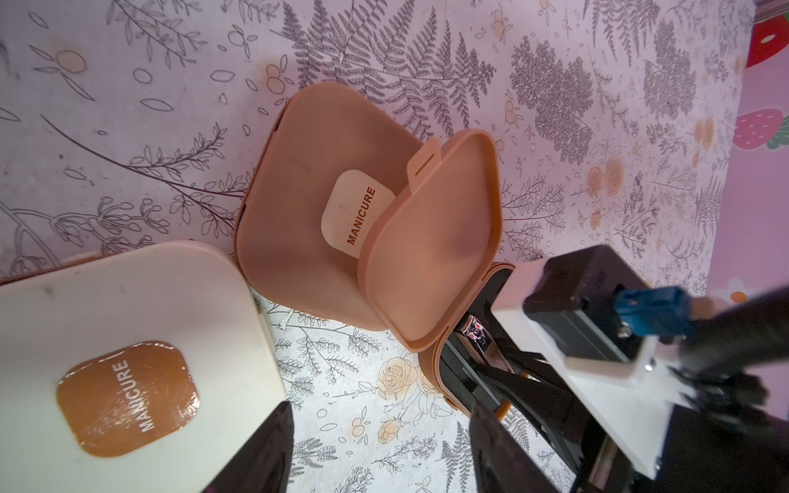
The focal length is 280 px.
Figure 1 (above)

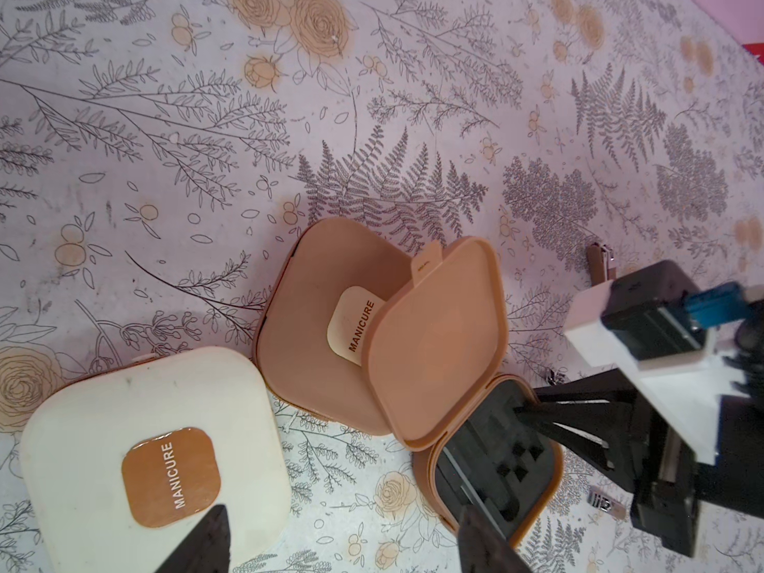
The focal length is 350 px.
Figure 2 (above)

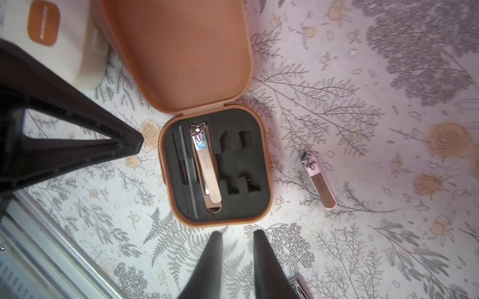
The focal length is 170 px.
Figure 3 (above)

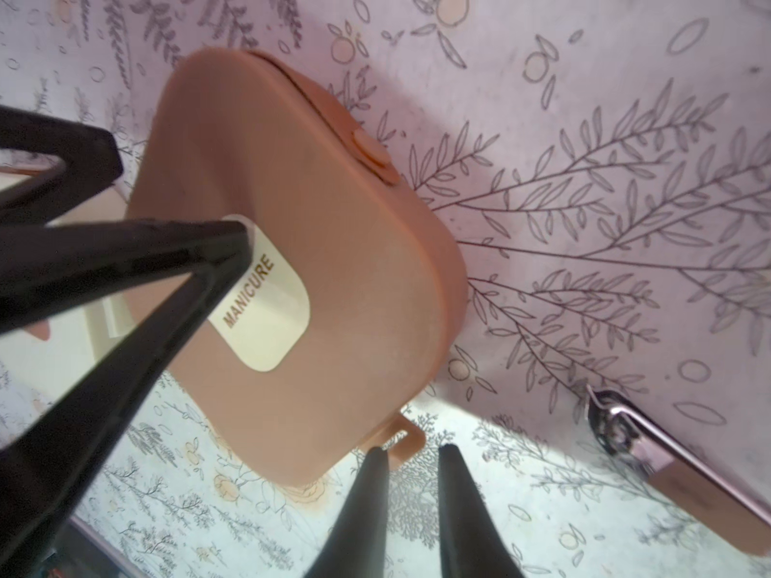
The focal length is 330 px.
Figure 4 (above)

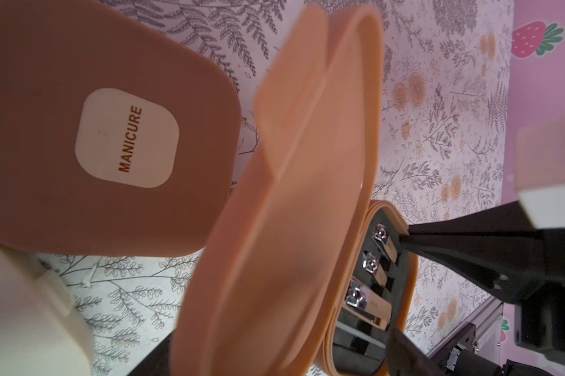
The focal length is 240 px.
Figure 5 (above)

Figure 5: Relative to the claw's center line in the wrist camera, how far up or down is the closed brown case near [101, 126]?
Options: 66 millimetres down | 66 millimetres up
66 millimetres up
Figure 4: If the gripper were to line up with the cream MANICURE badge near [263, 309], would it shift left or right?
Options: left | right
left
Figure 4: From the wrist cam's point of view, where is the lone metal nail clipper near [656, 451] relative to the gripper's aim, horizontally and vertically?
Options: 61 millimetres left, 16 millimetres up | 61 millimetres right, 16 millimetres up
61 millimetres right, 16 millimetres up
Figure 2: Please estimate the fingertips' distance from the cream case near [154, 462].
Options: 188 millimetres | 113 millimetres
113 millimetres
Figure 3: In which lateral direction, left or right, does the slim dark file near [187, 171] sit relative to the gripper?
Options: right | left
left
